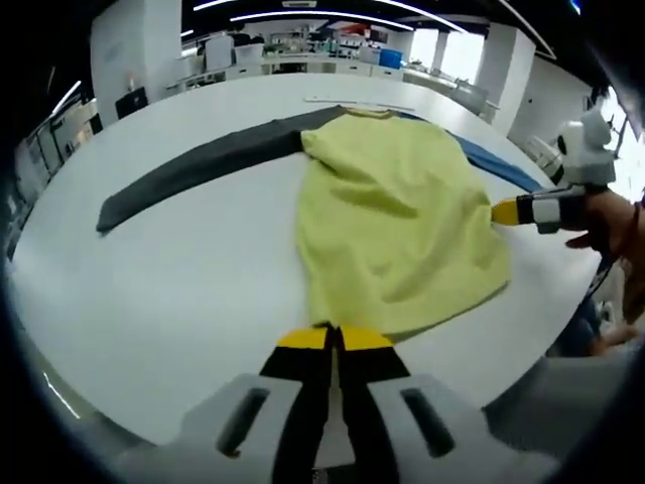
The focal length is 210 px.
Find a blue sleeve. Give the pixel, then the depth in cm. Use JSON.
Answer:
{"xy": [494, 171], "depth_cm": 29.5}

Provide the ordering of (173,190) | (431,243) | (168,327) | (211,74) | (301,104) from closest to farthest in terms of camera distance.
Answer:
(168,327) → (431,243) → (173,190) → (301,104) → (211,74)

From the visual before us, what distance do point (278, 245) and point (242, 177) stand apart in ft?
0.36

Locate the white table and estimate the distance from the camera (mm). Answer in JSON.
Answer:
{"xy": [152, 283], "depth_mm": 129}

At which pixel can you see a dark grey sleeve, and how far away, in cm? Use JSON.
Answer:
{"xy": [192, 171], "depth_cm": 22.1}

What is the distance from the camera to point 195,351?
105 mm

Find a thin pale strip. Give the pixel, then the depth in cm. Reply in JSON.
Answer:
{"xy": [358, 102], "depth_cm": 44.9}

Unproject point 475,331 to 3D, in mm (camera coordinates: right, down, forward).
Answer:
(111, 73, 125)

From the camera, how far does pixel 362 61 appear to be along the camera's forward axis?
2.13 metres

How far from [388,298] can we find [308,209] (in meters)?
0.10

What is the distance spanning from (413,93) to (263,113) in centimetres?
66.0

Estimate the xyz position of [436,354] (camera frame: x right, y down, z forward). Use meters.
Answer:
(0.072, 0.080, 0.116)

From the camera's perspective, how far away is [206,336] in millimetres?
113

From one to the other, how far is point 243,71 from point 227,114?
6.485 ft

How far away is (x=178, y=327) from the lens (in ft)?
0.37

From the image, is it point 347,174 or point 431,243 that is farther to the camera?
point 347,174

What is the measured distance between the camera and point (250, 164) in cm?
23.5

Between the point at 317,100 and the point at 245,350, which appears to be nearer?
the point at 245,350

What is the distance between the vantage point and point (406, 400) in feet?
0.18

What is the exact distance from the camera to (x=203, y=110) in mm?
414

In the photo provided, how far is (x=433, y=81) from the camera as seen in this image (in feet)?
6.89
